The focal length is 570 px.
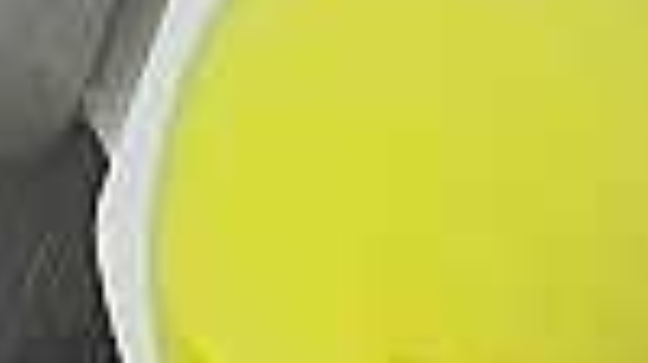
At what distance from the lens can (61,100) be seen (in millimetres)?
448

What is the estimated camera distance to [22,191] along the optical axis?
690 mm

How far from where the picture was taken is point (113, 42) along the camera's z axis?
44.0cm

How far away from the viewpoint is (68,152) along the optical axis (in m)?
0.697

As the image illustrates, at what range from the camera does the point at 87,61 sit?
0.437 m

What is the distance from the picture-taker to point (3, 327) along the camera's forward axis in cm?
80.2

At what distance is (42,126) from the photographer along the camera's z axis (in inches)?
18.01

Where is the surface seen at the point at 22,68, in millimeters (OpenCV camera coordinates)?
(-231, -88, 416)

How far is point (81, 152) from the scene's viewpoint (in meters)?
0.704

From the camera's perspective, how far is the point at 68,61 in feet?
1.410
